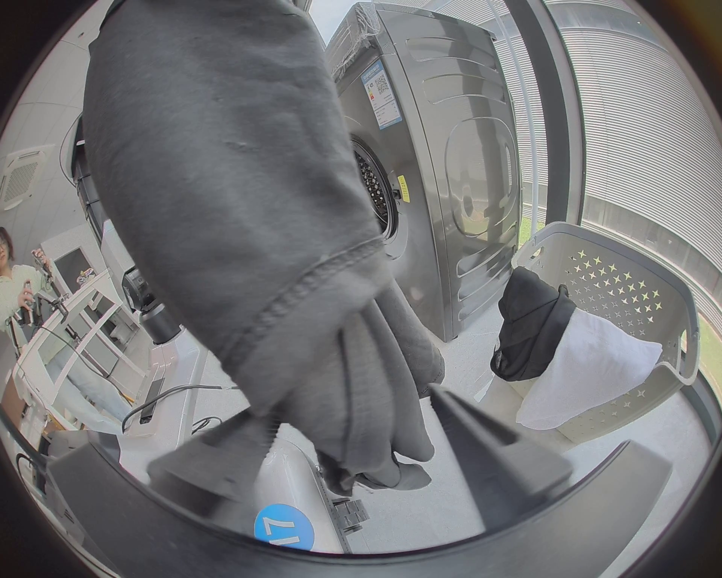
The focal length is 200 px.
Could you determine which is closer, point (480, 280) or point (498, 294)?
point (480, 280)

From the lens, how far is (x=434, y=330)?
642mm

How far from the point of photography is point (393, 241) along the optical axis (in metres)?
0.568

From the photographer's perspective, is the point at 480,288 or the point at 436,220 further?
the point at 480,288

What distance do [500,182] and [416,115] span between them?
31.1cm

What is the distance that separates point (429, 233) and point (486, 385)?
1.510ft

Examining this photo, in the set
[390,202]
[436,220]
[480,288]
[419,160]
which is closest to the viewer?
[419,160]

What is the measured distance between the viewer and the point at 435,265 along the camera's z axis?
0.444m

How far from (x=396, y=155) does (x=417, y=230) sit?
0.168m

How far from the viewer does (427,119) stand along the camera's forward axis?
10.63 inches

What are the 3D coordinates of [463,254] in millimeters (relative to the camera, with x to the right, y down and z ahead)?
(260, -87, 456)

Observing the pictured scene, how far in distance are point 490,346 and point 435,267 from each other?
36.5cm

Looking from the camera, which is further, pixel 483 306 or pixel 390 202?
pixel 483 306

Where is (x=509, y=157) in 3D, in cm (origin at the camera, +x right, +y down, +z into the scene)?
(40.3, -35.7, 38.5)

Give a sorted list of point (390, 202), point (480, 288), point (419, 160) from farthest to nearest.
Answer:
point (480, 288) → point (390, 202) → point (419, 160)

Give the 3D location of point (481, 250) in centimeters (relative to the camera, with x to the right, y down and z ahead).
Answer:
(33.4, -10.8, 48.3)

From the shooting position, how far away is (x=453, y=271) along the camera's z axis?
18.37 inches

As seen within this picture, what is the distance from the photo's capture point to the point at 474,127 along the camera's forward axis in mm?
308

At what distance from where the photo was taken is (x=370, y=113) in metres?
0.306

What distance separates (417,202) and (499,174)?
0.905 feet

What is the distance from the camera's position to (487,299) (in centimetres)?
62.1

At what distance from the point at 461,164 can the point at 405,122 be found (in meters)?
0.155

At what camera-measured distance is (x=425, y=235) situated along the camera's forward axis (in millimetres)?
413
